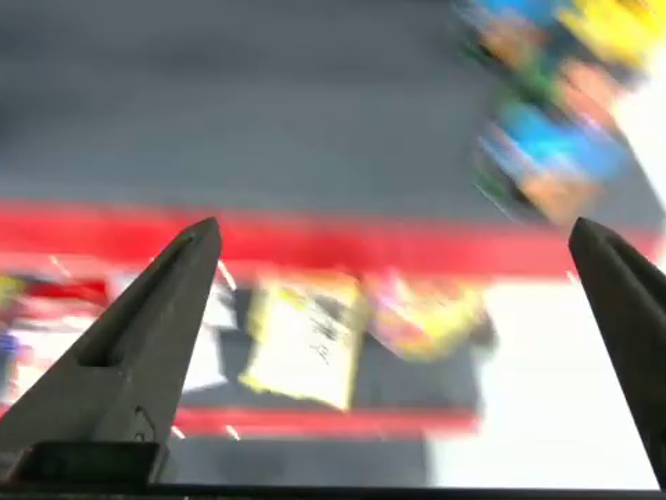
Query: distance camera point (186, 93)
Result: around 347 mm
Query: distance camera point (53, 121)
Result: around 317 mm
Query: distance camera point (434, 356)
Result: around 683 mm
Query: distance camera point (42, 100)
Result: around 330 mm
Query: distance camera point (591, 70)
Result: around 205 mm
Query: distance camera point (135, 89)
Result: around 346 mm
